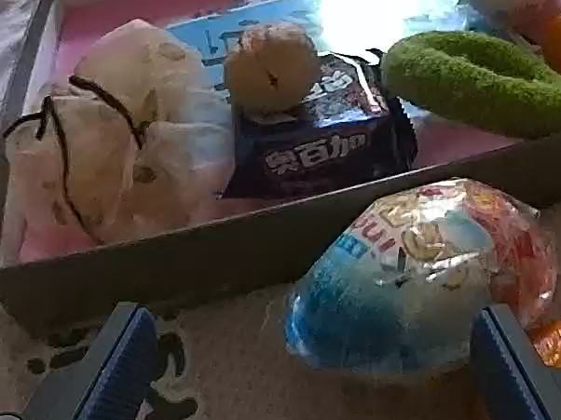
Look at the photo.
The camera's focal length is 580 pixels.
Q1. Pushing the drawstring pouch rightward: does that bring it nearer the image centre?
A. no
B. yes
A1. B. yes

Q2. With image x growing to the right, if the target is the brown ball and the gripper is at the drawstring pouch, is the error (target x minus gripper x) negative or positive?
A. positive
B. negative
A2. A. positive

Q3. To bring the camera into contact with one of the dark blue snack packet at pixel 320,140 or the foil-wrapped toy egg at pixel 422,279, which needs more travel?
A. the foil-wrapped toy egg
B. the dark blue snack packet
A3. B. the dark blue snack packet

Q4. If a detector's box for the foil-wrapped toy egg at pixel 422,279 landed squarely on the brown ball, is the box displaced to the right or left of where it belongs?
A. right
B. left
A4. B. left

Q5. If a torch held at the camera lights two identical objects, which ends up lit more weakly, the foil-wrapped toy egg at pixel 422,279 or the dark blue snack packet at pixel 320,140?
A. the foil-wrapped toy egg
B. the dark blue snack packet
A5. B. the dark blue snack packet

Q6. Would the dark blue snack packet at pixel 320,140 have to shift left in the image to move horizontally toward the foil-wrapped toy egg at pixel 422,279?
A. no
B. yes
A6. A. no

